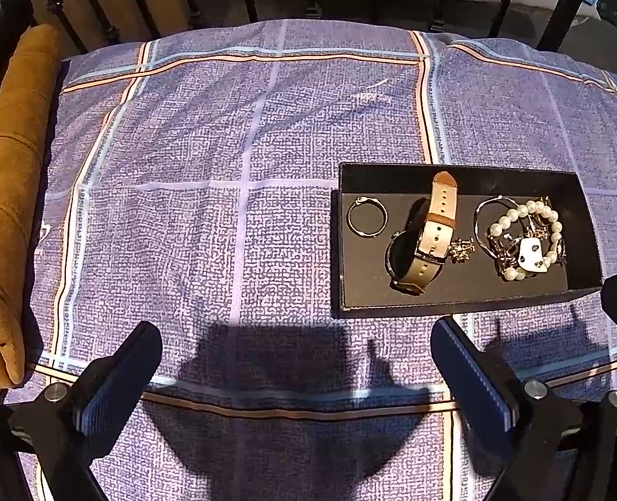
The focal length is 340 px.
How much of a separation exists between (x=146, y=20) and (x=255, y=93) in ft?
1.563

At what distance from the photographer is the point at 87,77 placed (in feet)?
1.004

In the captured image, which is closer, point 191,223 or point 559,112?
point 191,223

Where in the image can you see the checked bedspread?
[243, 162]

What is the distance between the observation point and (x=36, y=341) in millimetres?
211

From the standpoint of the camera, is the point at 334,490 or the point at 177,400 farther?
the point at 177,400

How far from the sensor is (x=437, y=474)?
17.7cm

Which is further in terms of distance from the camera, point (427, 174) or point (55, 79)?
point (55, 79)

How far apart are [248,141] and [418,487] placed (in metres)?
0.290

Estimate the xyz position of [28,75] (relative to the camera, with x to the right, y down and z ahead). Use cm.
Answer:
(-31.5, -19.0, 24.0)

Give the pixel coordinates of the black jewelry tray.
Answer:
[462,302]

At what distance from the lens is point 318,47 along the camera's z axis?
30.0 cm

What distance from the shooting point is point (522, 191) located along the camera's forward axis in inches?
9.09

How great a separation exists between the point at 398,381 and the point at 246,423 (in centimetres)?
10.1

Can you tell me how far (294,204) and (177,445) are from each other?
19.1 centimetres

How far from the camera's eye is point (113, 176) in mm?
258

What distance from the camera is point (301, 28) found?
314mm

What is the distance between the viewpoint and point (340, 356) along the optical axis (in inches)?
8.31

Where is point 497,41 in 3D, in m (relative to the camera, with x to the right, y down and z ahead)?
(0.222, -0.235, 0.288)
